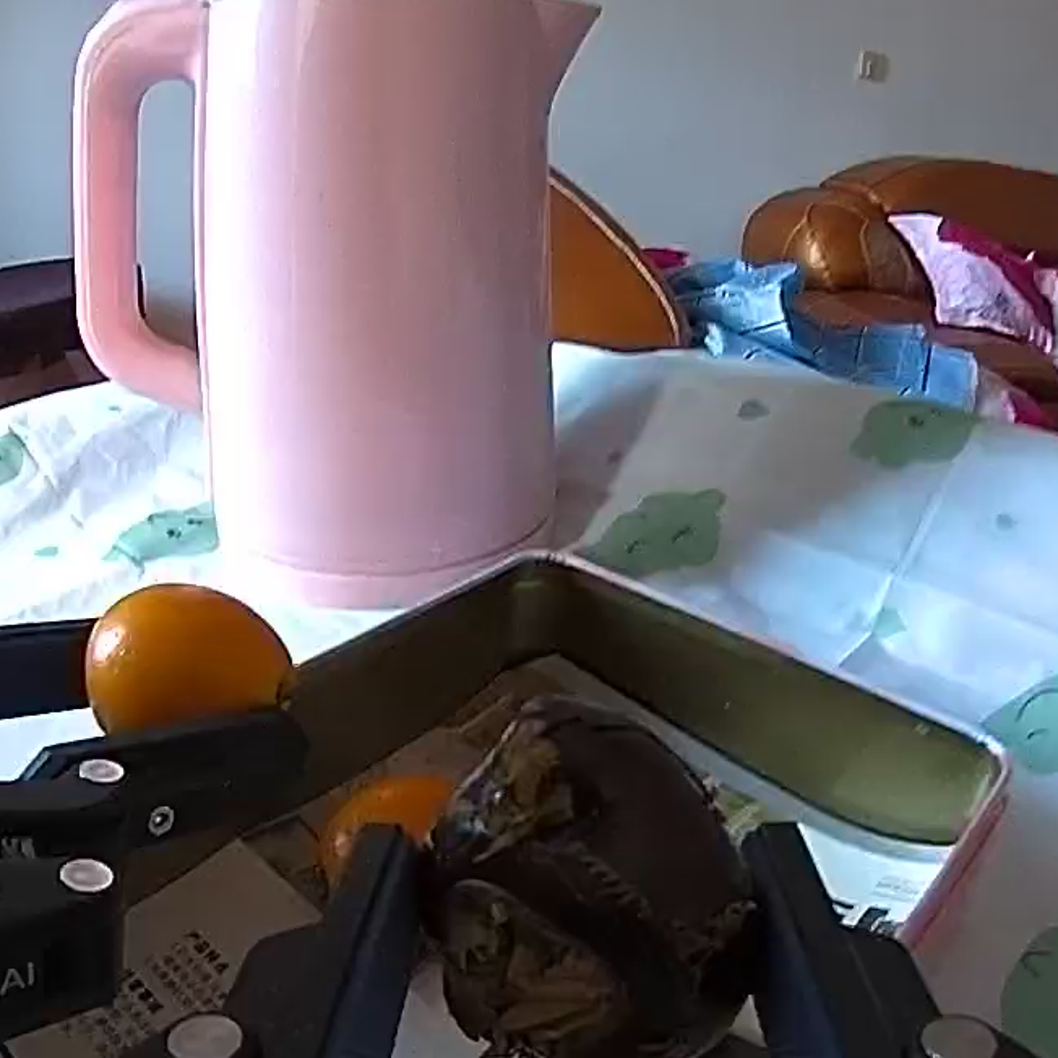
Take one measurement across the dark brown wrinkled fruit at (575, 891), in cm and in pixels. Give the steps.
Real size: about 3.5 cm
Opposite edges: (429, 930), (734, 849)
Size in pixels = sqrt((734 - 429)^2 + (930 - 849)^2) = 316 px
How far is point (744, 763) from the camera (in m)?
0.272
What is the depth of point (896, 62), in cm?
253.1
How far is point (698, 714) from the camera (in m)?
0.276
